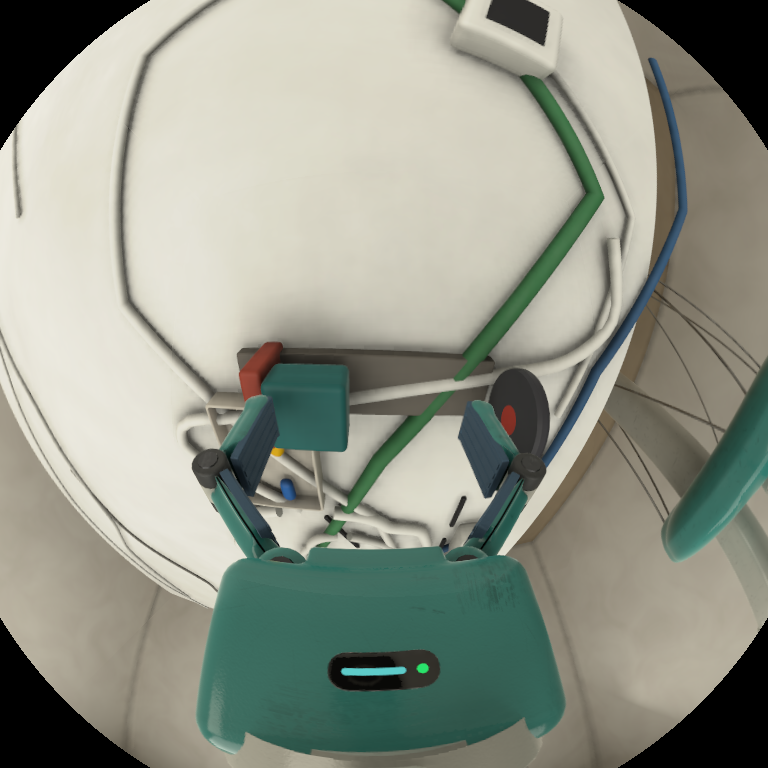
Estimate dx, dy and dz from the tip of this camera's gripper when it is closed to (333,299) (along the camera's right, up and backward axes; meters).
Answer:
(-0.026, 0.073, -0.037)

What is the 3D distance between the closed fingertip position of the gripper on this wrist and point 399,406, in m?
0.070

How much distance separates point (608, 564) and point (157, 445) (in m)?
2.206

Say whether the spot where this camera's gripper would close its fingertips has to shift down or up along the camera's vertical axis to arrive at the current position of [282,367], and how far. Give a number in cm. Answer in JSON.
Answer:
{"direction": "up", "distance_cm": 2.7}

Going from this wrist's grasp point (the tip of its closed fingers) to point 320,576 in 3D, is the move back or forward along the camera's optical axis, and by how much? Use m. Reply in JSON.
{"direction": "back", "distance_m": 0.091}

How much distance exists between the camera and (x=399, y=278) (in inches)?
6.58

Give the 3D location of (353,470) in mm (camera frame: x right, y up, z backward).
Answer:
(-30, -84, -253)

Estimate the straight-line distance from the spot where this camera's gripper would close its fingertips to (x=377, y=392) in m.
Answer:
0.059

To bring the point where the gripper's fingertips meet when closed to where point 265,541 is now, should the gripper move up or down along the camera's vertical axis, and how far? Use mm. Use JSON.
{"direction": "down", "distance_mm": 30}

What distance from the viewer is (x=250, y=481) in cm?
9.5

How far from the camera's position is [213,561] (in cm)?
40.2

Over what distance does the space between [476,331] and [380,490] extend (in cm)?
18.6

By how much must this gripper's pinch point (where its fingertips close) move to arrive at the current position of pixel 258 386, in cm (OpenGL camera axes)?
(-6.6, 1.6, -1.1)

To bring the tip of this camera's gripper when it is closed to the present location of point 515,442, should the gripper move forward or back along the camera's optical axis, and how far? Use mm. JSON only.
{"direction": "forward", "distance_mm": 20}

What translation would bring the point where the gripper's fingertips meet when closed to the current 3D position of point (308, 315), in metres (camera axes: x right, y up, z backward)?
(-0.045, 0.064, -0.041)

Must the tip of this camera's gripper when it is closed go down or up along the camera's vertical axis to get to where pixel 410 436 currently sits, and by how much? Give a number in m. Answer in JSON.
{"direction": "down", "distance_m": 0.025}

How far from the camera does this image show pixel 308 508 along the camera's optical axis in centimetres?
25.2

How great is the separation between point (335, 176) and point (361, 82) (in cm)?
7.6

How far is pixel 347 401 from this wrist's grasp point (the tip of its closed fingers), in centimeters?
3.0

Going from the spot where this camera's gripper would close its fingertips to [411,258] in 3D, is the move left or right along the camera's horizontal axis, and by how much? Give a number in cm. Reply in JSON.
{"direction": "right", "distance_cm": 2.5}
